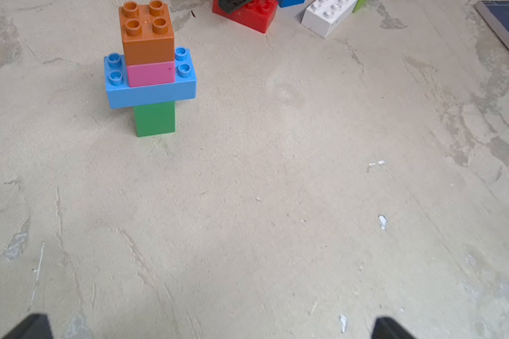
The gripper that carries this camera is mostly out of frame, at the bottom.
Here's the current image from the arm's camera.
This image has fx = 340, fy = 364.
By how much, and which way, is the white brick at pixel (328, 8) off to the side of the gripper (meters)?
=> 0.120m right
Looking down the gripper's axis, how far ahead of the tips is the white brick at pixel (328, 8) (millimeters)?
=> 316mm
